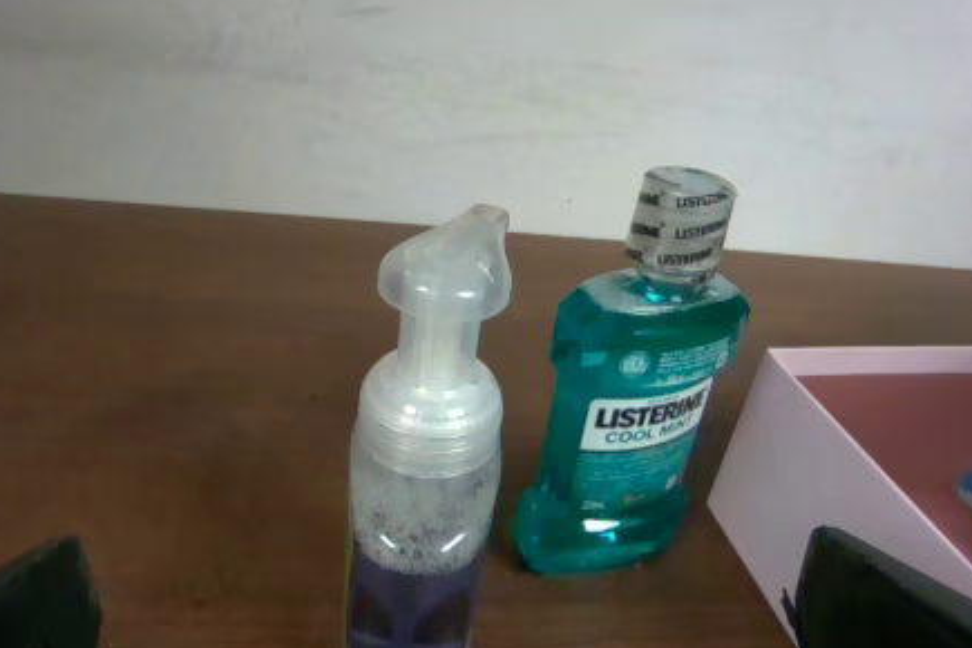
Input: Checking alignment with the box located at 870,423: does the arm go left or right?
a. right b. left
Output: a
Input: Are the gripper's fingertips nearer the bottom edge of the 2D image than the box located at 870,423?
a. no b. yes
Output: b
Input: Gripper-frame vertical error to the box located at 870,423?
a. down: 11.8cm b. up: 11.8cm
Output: a
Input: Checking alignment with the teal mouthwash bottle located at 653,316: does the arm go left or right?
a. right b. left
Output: a
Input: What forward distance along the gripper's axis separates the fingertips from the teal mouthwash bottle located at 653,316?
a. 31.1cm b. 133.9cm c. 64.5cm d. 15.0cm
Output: d
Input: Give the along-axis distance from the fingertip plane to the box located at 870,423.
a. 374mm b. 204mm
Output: b
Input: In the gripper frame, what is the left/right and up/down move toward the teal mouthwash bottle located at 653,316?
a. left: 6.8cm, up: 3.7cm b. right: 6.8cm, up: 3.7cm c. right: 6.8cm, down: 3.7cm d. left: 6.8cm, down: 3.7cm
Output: c
